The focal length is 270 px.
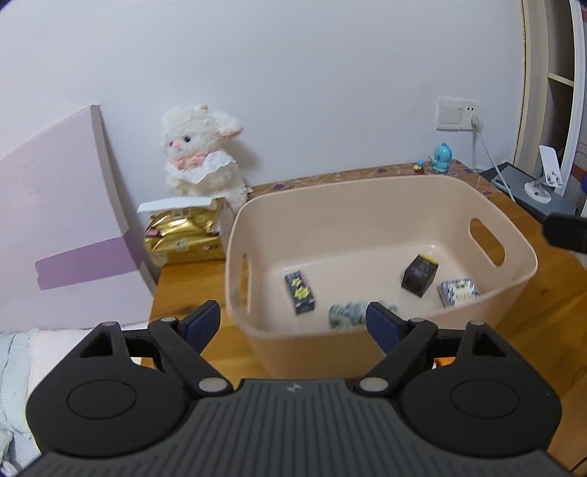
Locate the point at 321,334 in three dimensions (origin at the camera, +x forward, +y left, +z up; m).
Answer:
(0.165, -0.017, -0.060)

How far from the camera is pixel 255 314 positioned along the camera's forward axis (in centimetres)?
26.9

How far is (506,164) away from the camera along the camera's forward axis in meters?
0.657

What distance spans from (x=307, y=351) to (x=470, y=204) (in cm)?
27.1

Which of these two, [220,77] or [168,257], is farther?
[220,77]

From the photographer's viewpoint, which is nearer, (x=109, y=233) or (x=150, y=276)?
(x=109, y=233)

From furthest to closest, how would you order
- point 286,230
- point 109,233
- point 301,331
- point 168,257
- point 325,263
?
point 109,233 > point 168,257 > point 325,263 > point 286,230 > point 301,331

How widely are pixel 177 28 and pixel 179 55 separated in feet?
0.193

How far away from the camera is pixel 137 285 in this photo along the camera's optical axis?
1.814 feet

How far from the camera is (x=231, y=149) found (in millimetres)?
543

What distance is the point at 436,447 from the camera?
0.036 m

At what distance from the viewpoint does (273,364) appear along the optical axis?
0.673 feet

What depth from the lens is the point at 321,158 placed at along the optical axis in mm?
592

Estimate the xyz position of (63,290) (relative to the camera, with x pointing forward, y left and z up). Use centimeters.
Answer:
(52.0, 60.7, -13.6)

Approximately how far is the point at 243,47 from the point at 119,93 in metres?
0.266

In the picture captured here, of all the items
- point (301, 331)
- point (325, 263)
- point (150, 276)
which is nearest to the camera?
point (301, 331)

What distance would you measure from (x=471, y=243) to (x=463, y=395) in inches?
12.32

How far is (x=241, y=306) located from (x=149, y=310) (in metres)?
0.504

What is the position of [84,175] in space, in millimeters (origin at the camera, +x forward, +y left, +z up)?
(427, 429, 129)

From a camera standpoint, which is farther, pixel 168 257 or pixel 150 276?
pixel 150 276

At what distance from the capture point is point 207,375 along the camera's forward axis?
6.3 centimetres

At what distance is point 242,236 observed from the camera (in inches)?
11.45

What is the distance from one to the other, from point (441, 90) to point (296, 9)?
15.37 inches
